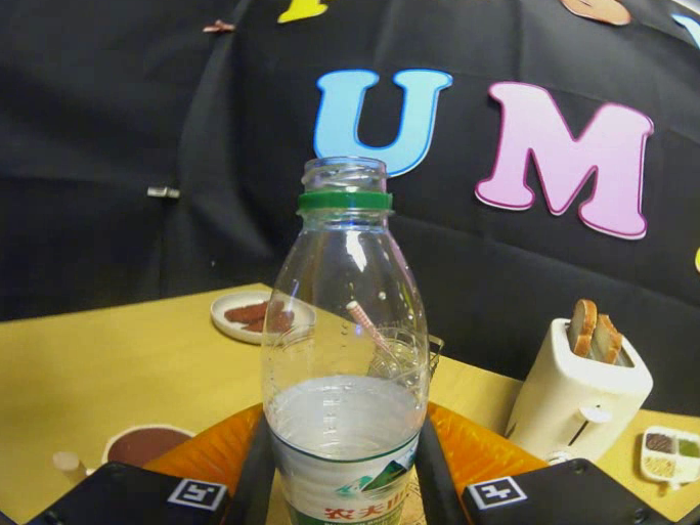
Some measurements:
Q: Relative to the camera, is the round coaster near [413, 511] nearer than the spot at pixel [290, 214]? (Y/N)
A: Y.
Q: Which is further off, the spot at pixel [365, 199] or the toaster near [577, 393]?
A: The toaster near [577, 393].
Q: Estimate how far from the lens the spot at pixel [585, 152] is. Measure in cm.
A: 48.2 cm.
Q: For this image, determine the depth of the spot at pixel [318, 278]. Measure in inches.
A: 3.8 in.
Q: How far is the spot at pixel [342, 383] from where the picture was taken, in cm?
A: 9.2 cm.
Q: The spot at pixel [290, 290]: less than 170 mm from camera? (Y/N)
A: Y.
